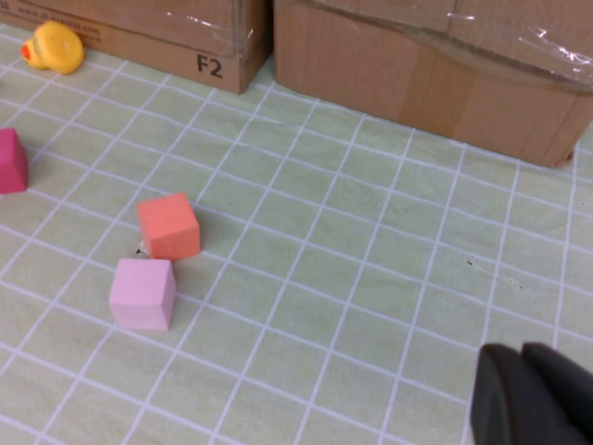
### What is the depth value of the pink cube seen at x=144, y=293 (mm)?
372 mm.

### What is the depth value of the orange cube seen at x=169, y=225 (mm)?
404 mm.

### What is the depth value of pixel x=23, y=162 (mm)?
460 mm.

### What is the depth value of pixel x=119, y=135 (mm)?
502 mm.

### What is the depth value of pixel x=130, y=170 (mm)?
480 mm.

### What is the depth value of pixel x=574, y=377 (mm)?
98 mm.

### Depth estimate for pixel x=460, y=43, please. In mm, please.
446 mm.

